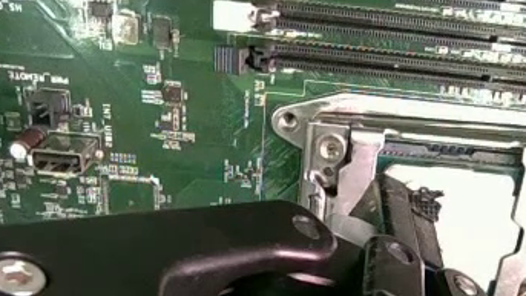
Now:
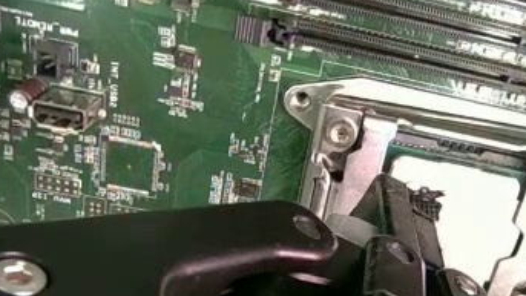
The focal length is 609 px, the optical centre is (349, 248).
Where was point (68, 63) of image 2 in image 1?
[62, 110]
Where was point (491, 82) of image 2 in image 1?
[473, 82]
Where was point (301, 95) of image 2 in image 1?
[288, 116]
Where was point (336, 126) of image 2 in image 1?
[325, 142]
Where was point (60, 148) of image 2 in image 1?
[64, 191]
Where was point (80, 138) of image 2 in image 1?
[81, 180]
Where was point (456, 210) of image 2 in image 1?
[454, 211]
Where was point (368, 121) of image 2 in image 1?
[356, 134]
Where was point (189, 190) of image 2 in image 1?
hidden
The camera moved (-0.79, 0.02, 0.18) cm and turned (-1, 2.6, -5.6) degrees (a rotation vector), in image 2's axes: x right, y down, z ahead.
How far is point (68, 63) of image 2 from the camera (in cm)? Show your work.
Same point in image 1: (62, 110)
Lens distortion: small
Corrected for the turn = (62, 110) rotated by (1, -2.6, 5.6) degrees = (42, 66)
Shift in x = 42 - 68 = -26 px
Pixels from centre = 42 - 349 = -307 px
Depth = (focal length × move right - pixels from centre × move ahead) / shift = (609 × (-0.79) - (-307) × 0.18) / (-26) = (-481.11 - (-55.26)) / (-26) = -425.85 / (-26) = 16.4 cm
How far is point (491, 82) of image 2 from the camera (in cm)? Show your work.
Same point in image 1: (473, 82)
Lens distortion: small
Corrected for the turn = (473, 82) rotated by (1, -2.6, 5.6) degrees = (461, 84)
Shift in x = 461 - 491 = -30 px
Pixels from centre = 461 - 349 = 112 px
Depth = (focal length × move right - pixels from centre × move ahead) / shift = (609 × (-0.79) - 112 × 0.18) / (-30) = (-481.11 - 20.16) / (-30) = -501.27 / (-30) = 16.7 cm
